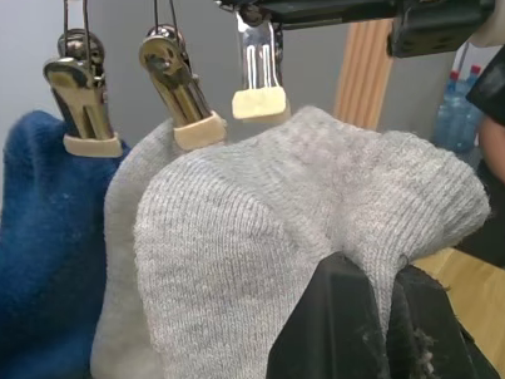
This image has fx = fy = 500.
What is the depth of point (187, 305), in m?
0.10
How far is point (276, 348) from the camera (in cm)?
7.3
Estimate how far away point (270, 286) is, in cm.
10.1
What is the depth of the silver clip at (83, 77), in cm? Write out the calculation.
Actual size ≈ 1.9 cm
Edges: (50, 83), (104, 74)
Apparent size = sqrt((104 - 50)^2 + (83 - 74)^2) = 55 px
Depth = focal length * actual size / apparent size = 500 * 1.9 / 55 = 17.3 cm
